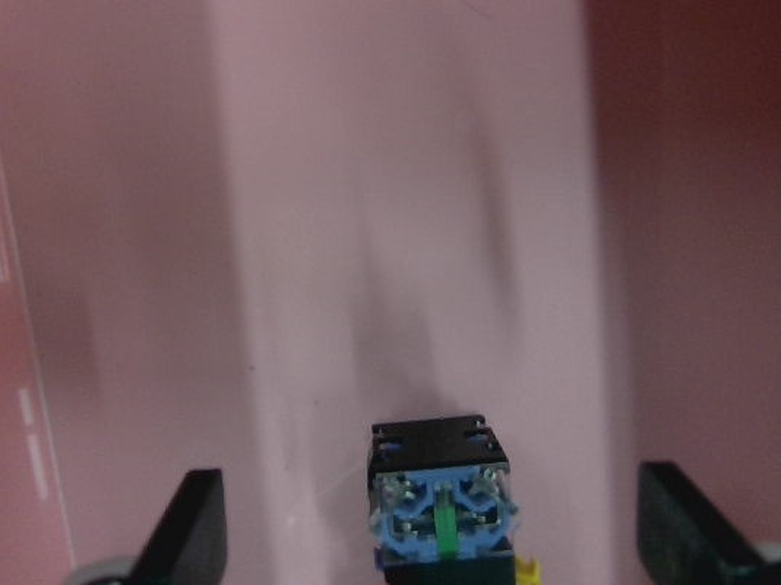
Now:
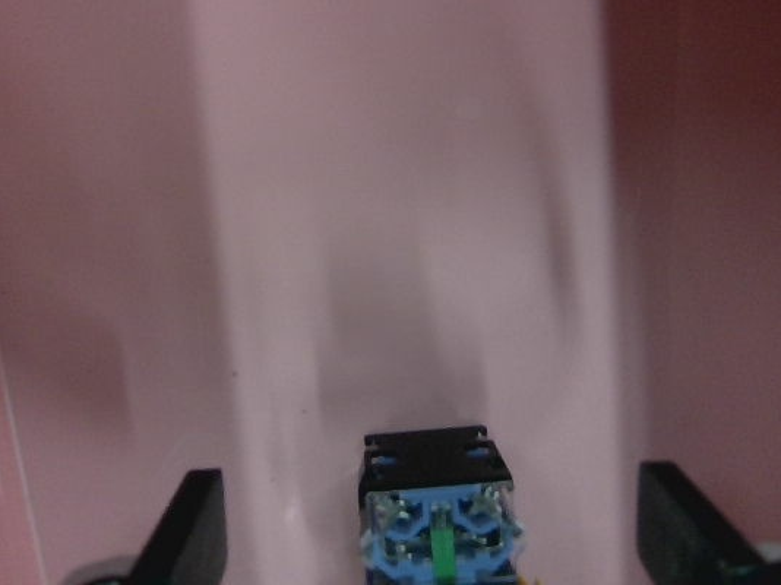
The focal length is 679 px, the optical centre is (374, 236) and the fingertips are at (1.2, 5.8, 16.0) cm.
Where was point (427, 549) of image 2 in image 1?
[431, 527]
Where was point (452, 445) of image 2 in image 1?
[453, 432]
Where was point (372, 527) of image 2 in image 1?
[380, 506]
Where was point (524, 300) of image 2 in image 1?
[518, 300]
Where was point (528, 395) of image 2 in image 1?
[523, 387]
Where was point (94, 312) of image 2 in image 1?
[123, 312]
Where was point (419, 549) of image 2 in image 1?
[423, 526]
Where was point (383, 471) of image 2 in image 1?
[390, 455]
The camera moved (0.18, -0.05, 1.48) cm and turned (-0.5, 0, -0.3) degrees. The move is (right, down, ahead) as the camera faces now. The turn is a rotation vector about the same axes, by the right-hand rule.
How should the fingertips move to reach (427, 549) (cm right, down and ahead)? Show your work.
Match in image 1: (431, 527)
Lens distortion: small
Corrected for the turn = (431, 527) rotated by (0.5, 0, 0.3) degrees = (429, 520)
Shift in y = 520 - 549 = -29 px
Pixels from centre = 520 - 236 = 284 px
Depth = (focal length * move down - pixels from centre * move ahead) / shift = (679 * (-0.05) - 284 * 1.48) / (-29) = (-33.95 - 420.32) / (-29) = -454.27 / (-29) = 15.7 cm
Right of the camera = (x - centre x) * depth / focal length = (427 - 374) * 15.7 / 679 = 1.2 cm
Down from the camera = (y - centre y) * depth / focal length = (549 - 236) * 15.7 / 679 = 7.2 cm
Offset = (right, down, depth) - fingertips = (1.2, 7.2, 15.7) - (1.2, 5.8, 16.0) = (0.0, 1.4, -0.3) cm
Between the fingers? maybe
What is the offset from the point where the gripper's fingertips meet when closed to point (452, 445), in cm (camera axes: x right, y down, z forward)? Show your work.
Match in image 1: (453, 432)
Lens distortion: small
Corrected for the turn = (453, 432) rotated by (0.5, 0, 0.3) degrees = (452, 426)
Shift in y = 426 - 445 = -19 px
Pixels from centre = 426 - 236 = 190 px
Depth = (focal length * move down - pixels from centre * move ahead) / shift = (679 * (-0.05) - 190 * 1.48) / (-19) = (-33.95 - 281.2) / (-19) = -315.15 / (-19) = 16.6 cm
Right of the camera = (x - centre x) * depth / focal length = (452 - 374) * 16.6 / 679 = 1.9 cm
Down from the camera = (y - centre y) * depth / focal length = (445 - 236) * 16.6 / 679 = 5.1 cm
Offset = (right, down, depth) - fingertips = (1.9, 5.1, 16.6) - (1.2, 5.8, 16.0) = (0.7, -0.7, 0.6) cm
Between the fingers? maybe
